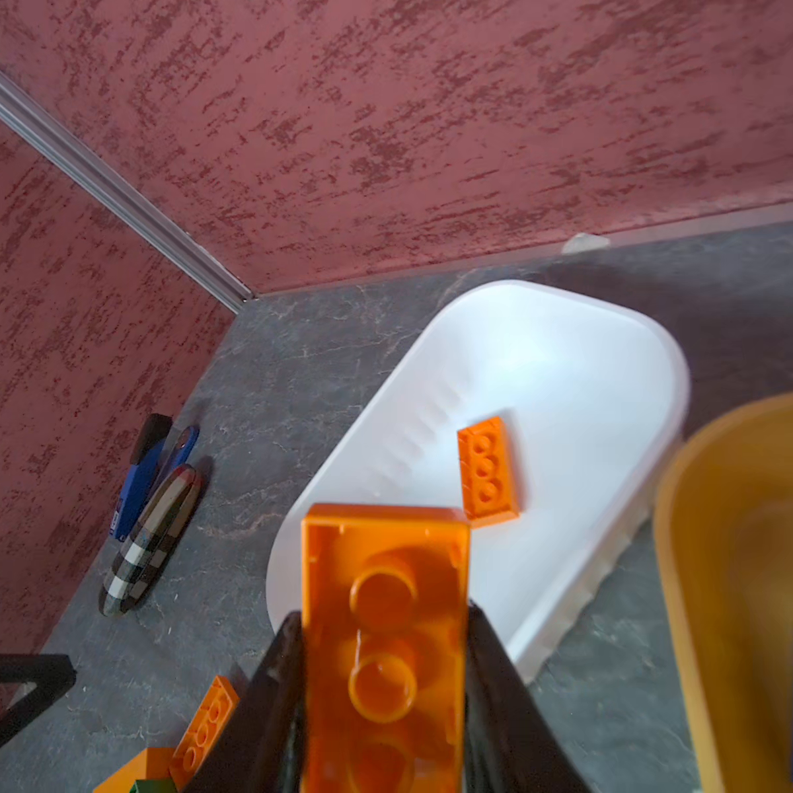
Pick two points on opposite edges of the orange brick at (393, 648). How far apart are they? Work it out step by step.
Real size ≈ 2.9 cm
Endpoints: (305, 648), (464, 648)
Size in pixels = 464 − 305 = 159 px
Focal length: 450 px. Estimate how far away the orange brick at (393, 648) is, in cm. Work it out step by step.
Depth = focal length × real size / size in pixels = 450 × 2.9 / 159 = 8.2 cm
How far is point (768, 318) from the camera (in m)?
0.240
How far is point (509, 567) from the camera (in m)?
0.256
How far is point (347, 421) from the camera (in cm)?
41.9
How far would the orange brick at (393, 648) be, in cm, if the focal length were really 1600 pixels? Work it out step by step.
Depth = focal length × real size / size in pixels = 1600 × 2.9 / 159 = 29.2 cm
